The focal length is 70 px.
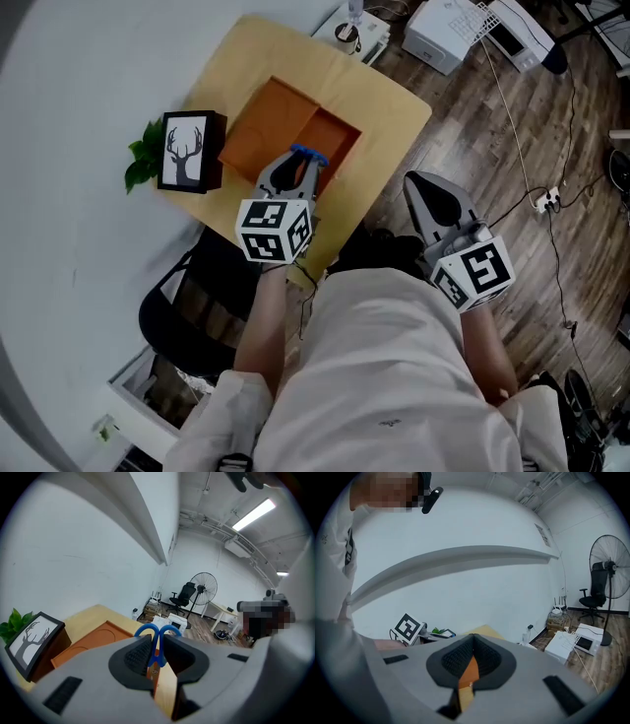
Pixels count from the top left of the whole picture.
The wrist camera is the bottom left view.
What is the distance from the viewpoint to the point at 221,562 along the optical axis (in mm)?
2314

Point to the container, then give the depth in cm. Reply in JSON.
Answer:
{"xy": [93, 641], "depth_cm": 17.6}

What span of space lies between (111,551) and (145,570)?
78.2 centimetres

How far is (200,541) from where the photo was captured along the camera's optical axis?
2261 mm

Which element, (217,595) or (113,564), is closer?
(113,564)

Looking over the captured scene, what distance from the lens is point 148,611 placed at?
185.7 cm

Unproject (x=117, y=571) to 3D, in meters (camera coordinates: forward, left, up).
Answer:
(0.572, 0.343, 0.226)

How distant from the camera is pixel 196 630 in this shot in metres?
1.894

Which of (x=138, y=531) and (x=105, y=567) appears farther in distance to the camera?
(x=138, y=531)

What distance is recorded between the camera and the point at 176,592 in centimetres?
293.5

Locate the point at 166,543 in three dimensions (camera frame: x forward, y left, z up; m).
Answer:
(1.244, -0.195, 1.080)

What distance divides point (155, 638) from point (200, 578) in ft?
6.215

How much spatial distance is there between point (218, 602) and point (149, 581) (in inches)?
121.76

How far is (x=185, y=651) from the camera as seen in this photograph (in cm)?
6.0

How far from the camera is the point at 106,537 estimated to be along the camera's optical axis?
334 mm

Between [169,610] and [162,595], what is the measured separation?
2.229 feet

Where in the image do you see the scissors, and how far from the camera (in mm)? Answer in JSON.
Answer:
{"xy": [157, 633], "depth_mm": 100}

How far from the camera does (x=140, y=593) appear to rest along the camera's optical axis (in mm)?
1343

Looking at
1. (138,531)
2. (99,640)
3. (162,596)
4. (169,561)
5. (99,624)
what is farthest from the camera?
(162,596)
